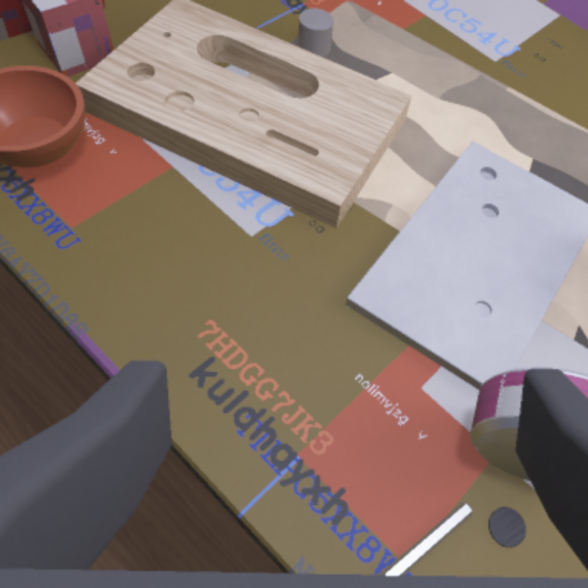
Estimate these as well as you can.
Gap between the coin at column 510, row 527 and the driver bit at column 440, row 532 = 1cm
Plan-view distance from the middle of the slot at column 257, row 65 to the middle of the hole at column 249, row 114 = 5cm
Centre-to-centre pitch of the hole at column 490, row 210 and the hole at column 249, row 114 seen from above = 19cm
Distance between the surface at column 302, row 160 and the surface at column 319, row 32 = 15cm
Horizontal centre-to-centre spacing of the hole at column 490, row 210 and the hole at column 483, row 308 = 9cm
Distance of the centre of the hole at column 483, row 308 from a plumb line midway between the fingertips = 19cm
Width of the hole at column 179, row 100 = 2cm
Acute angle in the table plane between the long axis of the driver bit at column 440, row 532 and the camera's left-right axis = 35°
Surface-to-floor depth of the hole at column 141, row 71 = 1cm
